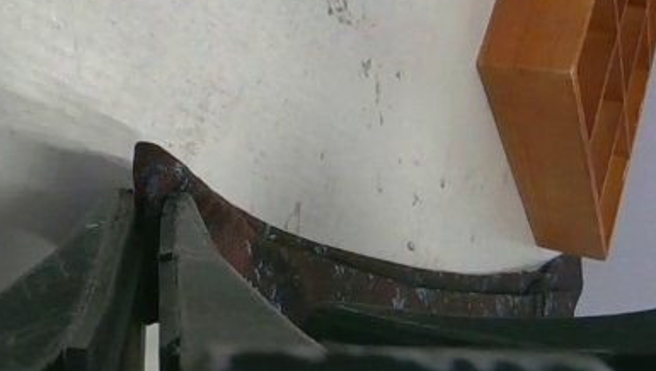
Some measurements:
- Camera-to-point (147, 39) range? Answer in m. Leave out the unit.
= 0.181
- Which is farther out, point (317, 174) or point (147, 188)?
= point (317, 174)
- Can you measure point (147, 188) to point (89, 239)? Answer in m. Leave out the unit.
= 0.034
